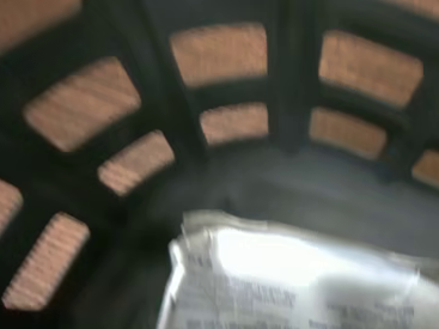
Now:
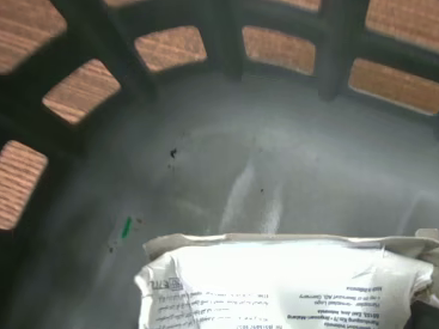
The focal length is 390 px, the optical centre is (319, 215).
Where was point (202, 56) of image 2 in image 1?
[264, 133]
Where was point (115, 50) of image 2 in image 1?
[179, 123]
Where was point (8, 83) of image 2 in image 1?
[72, 161]
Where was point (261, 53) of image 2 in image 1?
[326, 134]
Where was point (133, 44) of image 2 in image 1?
[199, 118]
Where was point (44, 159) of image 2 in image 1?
[87, 230]
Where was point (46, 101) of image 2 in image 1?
[101, 172]
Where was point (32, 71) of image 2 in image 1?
[96, 144]
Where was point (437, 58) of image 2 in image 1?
out of view
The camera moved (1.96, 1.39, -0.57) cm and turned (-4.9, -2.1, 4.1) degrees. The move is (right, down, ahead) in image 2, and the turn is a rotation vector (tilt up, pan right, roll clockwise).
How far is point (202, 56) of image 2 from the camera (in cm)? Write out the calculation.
In image 1: (264, 133)
Lens distortion: small
With the camera's turn undone = (264, 133) rotated by (4.9, 2.1, -4.1) degrees = (270, 102)
Disparity in x = 270 - 202 = 68 px
Pixels from centre = 270 - 319 = -49 px
Depth = (focal length * move right - pixels from centre * move ahead) / disparity = (390 * 1.96 - (-49) * (-0.57)) / 68 = (764.4 - 27.93) / 68 = 736.47 / 68 = 10.8 cm
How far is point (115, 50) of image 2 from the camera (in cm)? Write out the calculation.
In image 1: (179, 123)
Lens distortion: small
With the camera's turn undone = (179, 123) rotated by (4.9, 2.1, -4.1) degrees = (184, 98)
Disparity in x = 184 - 115 = 69 px
Pixels from centre = 184 - 319 = -135 px
Depth = (focal length * move right - pixels from centre * move ahead) / disparity = (390 * 1.96 - (-135) * (-0.57)) / 69 = (764.4 - 76.95) / 69 = 687.45 / 69 = 10.0 cm
